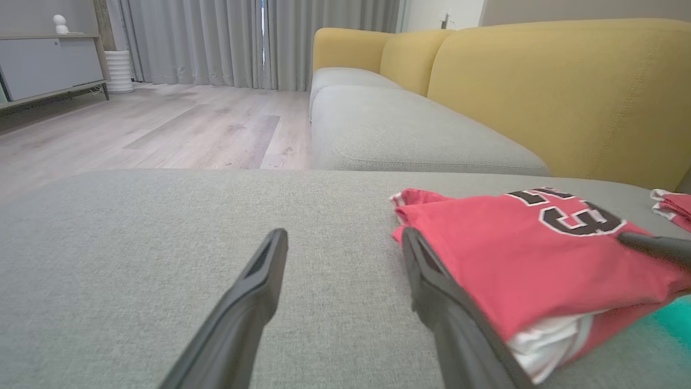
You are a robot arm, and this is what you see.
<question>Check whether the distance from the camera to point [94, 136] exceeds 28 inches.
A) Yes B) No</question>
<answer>A) Yes</answer>
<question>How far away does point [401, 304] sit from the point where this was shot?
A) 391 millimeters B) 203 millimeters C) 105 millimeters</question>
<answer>B) 203 millimeters</answer>
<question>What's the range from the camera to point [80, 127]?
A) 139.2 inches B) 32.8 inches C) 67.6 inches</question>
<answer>C) 67.6 inches</answer>
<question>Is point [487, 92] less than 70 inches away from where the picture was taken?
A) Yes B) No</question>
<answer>A) Yes</answer>
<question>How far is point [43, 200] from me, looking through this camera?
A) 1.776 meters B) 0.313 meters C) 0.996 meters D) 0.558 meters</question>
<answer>B) 0.313 meters</answer>
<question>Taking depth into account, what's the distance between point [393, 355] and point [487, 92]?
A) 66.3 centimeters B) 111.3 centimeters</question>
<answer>B) 111.3 centimeters</answer>
